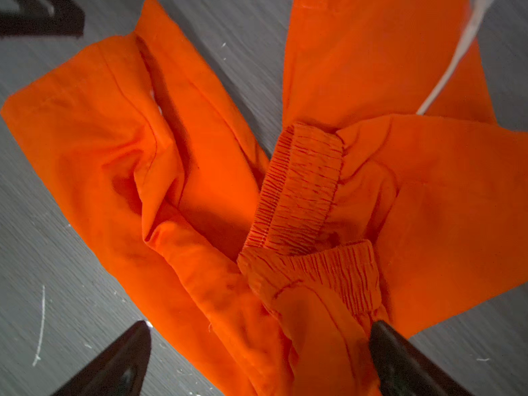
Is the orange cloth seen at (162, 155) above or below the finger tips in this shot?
Above
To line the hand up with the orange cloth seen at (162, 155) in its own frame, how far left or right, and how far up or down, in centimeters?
Left by 8.2 centimeters; up by 3.4 centimeters
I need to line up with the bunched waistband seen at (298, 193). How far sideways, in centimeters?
Right by 3.2 centimeters
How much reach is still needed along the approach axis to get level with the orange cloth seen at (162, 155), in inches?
Roughly 5.0 inches
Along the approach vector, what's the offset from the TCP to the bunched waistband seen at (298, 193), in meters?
Roughly 0.104 meters
